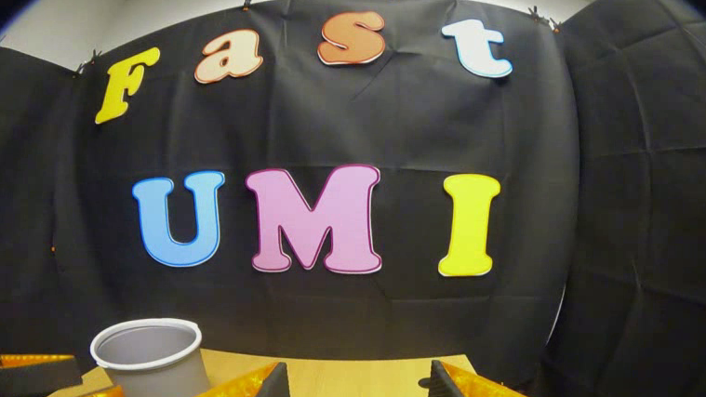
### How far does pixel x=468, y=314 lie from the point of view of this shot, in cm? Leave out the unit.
74.3

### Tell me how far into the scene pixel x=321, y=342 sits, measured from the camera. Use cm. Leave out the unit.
75.2

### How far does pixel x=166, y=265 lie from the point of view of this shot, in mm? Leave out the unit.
764

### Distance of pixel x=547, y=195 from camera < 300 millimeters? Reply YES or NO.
NO.

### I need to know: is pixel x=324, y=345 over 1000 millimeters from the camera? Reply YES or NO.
NO.

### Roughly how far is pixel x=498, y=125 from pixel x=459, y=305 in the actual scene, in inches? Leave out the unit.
23.7

